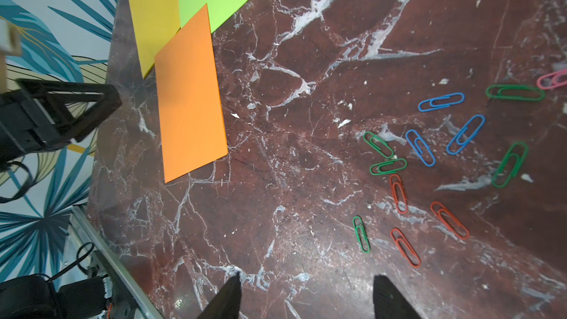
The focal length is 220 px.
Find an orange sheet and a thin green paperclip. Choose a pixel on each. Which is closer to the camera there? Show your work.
Orange sheet: pixel (191, 111), depth ≈ 32.5 cm
Thin green paperclip: pixel (510, 154), depth ≈ 13.7 cm
Compare the depths: 13.7 < 32.5
Closer: thin green paperclip
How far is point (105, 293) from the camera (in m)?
0.41
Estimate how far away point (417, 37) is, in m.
0.17
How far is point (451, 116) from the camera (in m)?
0.16
